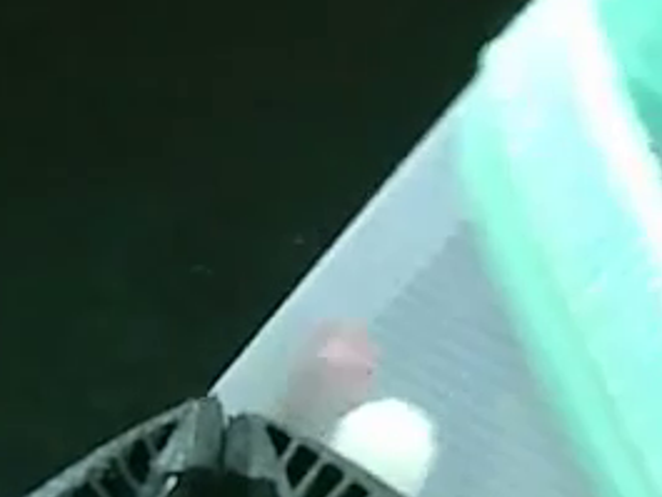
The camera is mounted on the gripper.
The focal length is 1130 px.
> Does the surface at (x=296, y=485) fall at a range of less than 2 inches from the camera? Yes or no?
no
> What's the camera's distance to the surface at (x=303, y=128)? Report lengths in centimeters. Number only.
38
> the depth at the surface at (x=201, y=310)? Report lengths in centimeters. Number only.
34
